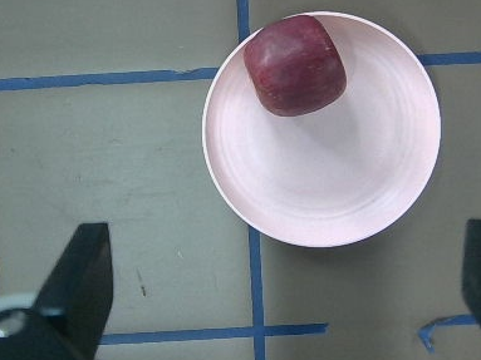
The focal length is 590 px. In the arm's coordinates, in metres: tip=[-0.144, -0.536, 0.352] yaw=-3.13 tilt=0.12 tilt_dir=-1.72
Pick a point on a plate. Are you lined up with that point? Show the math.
Plate: pixel (334, 172)
Going straight down, the gripper lands at: (259, 106)
Gap right in the image ≈ 0.065 m
Gap up in the image ≈ -0.060 m
Image right, in the arm's axes = (cos(yaw), sin(yaw)) = (cos(-3.13), sin(-3.13)) = (-1.000, -0.012)
Image up, in the arm's axes = (-sin(yaw), cos(yaw)) = (0.012, -1.000)
Move = gap right × image right + gap up × image up = 0.065 × (-1.000, -0.012) + (-0.060) × (0.012, -1.000) = (-0.066, 0.059) m
New position = tip + move = (-0.144, -0.536) + (-0.066, 0.059) = (-0.210, -0.477) m
Length of the move = √((-0.066)² + 0.059²) = 0.089 m
Lined up (within 0.02 m)? 0.089 ≥ 0.02, so no
